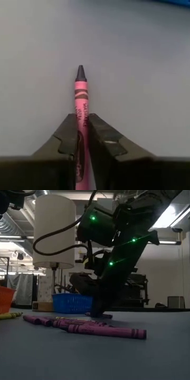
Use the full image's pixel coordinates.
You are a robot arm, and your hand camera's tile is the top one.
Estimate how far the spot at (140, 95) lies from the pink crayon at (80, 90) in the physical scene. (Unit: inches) 1.6 inches.
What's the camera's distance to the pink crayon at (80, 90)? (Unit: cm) 11.1 centimetres.
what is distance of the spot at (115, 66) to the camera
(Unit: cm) 12.6 centimetres.
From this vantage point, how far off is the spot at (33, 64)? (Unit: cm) 11.5 centimetres.
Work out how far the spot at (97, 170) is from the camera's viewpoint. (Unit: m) 0.087 metres.
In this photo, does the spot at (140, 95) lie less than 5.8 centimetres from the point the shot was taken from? No.
